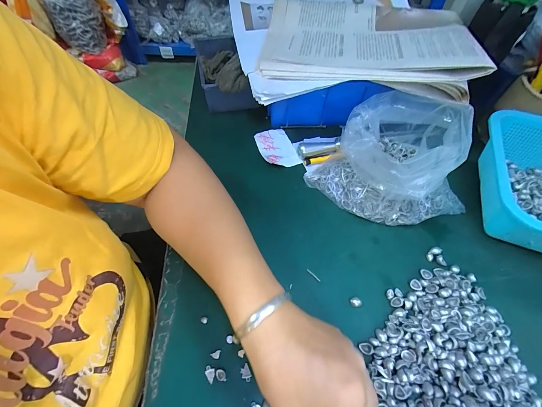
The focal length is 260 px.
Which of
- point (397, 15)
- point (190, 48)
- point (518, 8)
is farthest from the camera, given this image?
point (190, 48)

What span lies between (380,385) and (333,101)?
34.8cm

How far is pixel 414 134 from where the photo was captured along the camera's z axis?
34.8 centimetres

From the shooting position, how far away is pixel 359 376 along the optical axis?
0.559 ft

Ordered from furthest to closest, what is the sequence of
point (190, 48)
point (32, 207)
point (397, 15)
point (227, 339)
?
point (190, 48) → point (397, 15) → point (227, 339) → point (32, 207)

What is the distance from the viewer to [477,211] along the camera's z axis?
1.145 feet

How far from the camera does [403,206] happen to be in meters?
0.321

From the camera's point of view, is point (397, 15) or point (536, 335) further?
point (397, 15)

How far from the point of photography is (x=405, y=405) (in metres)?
0.228

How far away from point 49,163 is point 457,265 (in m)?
0.394

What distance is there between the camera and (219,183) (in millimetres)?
268

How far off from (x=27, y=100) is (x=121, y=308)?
165 mm

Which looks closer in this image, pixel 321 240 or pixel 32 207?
pixel 32 207

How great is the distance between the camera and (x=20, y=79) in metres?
0.145

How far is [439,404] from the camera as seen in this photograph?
0.723 feet

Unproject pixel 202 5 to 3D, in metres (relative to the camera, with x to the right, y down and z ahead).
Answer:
(-0.530, -1.536, 2.022)

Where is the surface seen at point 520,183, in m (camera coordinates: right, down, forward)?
(0.344, -0.028, 0.360)

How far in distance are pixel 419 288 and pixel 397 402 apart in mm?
111

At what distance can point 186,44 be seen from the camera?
2039mm

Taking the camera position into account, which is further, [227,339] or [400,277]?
[400,277]

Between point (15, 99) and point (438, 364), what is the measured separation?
37.3 cm

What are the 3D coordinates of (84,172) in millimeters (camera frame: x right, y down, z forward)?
(-132, -22, 185)

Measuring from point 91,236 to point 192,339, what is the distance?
0.440ft
